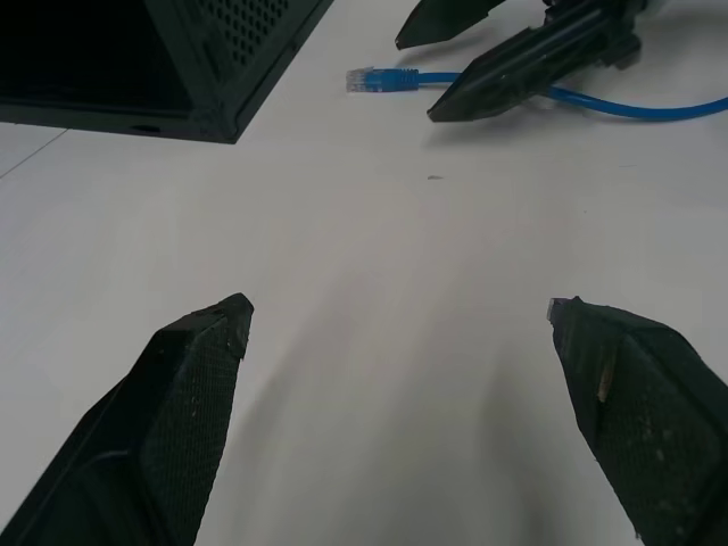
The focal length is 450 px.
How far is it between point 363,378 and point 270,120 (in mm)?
167

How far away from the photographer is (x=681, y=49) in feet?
0.756

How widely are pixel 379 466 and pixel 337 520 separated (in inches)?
0.74

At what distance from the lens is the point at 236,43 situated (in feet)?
0.754

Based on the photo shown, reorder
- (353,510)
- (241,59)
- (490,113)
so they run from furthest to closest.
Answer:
(241,59) → (490,113) → (353,510)

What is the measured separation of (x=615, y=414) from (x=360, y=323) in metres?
0.100

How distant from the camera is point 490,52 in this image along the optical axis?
7.38 inches

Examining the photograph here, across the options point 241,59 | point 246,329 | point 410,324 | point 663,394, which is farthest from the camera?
point 241,59

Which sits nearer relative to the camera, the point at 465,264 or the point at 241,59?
the point at 465,264

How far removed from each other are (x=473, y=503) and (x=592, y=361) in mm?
63

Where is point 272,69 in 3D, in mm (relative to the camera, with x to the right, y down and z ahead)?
(-54, -123, 265)

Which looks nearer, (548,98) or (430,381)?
(430,381)

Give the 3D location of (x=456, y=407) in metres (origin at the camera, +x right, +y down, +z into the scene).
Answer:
(0.029, 0.041, 0.140)

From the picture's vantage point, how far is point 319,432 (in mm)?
143

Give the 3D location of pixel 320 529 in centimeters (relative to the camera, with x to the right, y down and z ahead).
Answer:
(-1.2, 7.1, 12.5)

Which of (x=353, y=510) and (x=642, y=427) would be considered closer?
(x=642, y=427)

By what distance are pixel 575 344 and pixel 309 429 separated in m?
0.088

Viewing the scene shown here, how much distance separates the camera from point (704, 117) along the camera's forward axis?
20.3cm

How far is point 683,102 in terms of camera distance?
20.9 cm

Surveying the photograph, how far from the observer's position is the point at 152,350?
7.3cm

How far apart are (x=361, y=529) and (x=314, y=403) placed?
4.1 centimetres

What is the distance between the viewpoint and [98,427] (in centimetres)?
6.0

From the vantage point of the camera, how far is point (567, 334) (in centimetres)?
9.2
